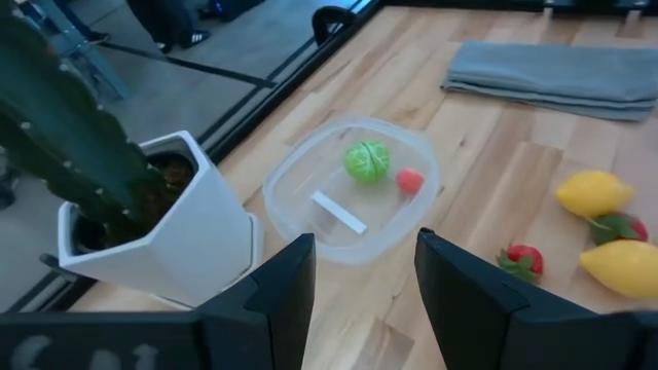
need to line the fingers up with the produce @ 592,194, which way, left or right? Right.
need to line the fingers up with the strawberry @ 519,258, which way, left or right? Right.
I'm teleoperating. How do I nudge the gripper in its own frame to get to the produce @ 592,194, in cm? 21.6 centimetres right, 4.8 centimetres down, 17.3 centimetres forward.
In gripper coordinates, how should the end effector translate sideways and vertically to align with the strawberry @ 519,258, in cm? 14.6 centimetres right, 9.4 centimetres down.
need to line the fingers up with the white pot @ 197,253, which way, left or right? Left.
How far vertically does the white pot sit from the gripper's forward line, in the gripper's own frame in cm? 9.2 centimetres down.
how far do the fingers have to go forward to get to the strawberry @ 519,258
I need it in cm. 14.4 centimetres.
